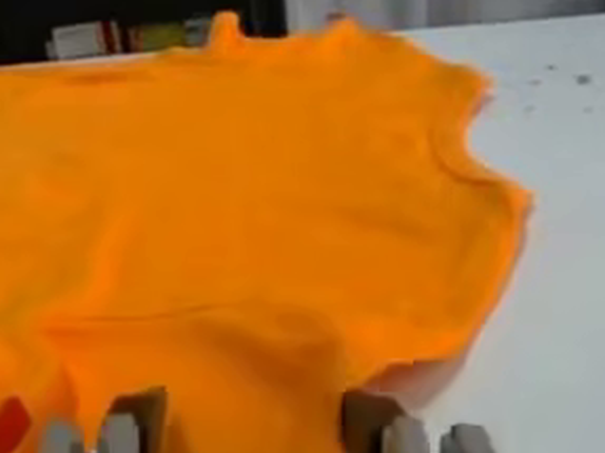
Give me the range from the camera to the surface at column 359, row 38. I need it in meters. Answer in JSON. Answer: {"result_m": 0.584}
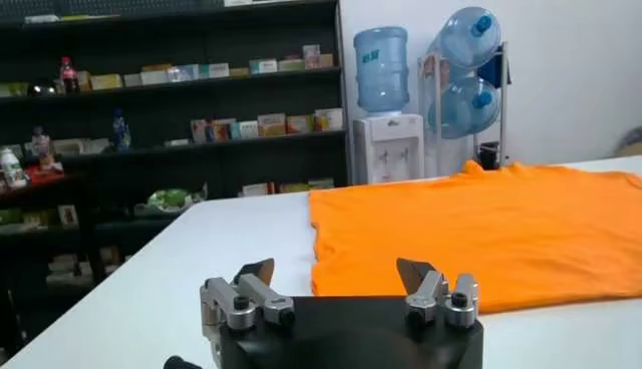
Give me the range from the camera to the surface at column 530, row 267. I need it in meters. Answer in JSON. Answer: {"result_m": 0.321}
